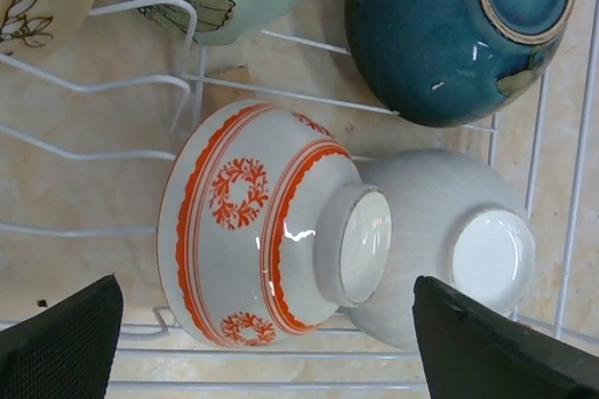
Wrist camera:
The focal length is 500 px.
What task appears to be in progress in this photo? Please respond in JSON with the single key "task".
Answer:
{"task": "handling dishes on a wire rack, with the gripper positioned around or near the bowls"}
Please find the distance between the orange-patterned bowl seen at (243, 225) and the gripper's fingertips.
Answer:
The gap between the jaw tips and the orange-patterned bowl seen at (243, 225) is about 4 centimetres.
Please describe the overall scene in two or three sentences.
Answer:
Several ceramic dishes rest on a white wire rack above a beige surface. A white bowl with orange decoration lies on its side near the centre, beside a plain pale bowl, while a dark teal piece and other partly visible dishes appear along the top. Two dark gripper fingers extend into view from the lower corners.
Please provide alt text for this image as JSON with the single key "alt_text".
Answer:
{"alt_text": "View from a gripper with two dark fingers above ceramic dishes resting on a white wire rack."}
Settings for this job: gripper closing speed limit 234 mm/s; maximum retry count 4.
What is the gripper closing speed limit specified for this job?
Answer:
The gripper closing speed limit is 234 mm/s.
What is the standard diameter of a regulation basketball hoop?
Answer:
18 inches (about 46 cm)
